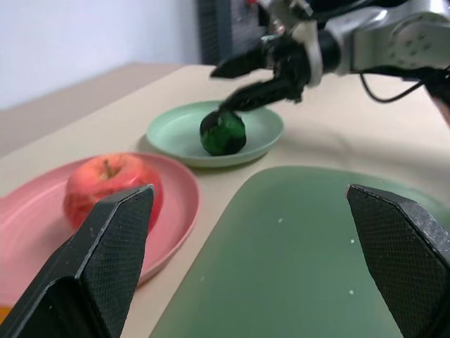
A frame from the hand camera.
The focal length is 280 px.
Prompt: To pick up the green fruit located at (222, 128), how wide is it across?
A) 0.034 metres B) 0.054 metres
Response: B

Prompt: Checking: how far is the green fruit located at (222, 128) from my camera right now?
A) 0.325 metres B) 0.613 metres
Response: A

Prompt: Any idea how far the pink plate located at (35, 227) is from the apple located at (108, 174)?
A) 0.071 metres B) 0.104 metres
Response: B

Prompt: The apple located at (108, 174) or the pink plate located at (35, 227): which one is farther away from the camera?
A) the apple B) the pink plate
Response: B

